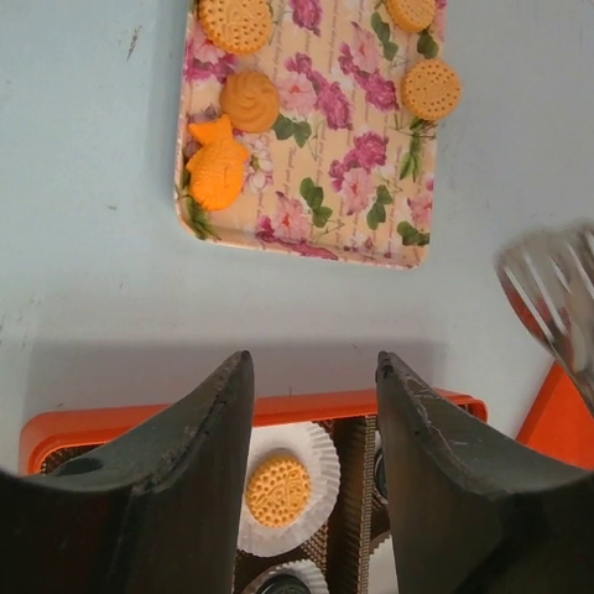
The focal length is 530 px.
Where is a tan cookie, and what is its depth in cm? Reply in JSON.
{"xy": [238, 37], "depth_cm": 33.9}
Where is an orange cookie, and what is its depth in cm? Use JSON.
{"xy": [431, 87], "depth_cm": 42.6}
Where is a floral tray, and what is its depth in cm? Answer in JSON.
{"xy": [333, 203], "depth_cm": 39.8}
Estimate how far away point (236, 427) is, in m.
0.11
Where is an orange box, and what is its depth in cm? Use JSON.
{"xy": [60, 430], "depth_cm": 26.6}
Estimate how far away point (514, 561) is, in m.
0.05
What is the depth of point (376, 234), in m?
0.42
